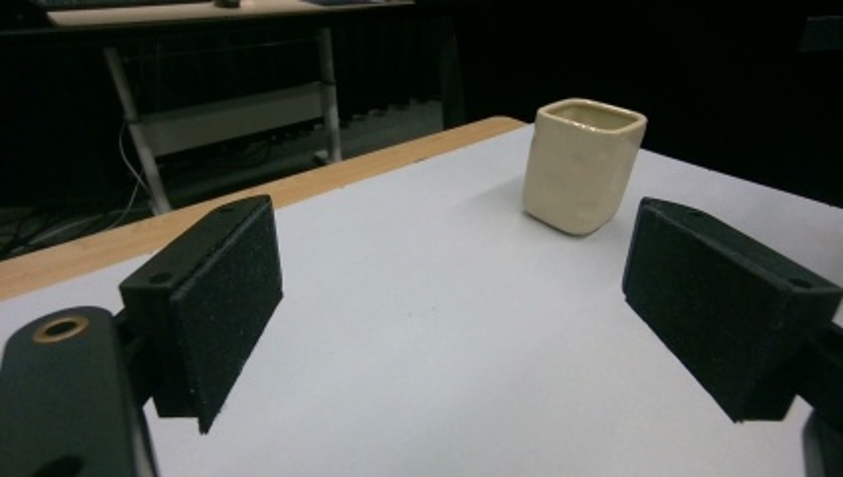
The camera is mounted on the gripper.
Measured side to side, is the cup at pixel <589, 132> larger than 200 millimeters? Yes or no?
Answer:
no
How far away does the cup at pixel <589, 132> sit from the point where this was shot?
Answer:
360 millimeters
